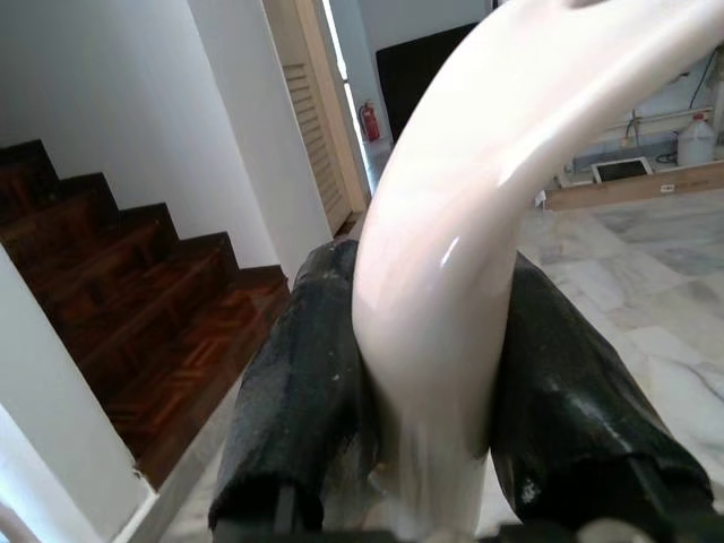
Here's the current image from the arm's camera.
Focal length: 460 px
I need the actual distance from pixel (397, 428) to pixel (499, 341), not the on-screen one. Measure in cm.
Straight line: 2 centimeters.
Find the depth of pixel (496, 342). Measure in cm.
I'd say 6 centimeters.
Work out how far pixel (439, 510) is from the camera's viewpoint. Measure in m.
About 0.07 meters.
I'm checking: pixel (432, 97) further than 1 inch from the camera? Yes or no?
Yes
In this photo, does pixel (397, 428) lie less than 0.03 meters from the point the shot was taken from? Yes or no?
No
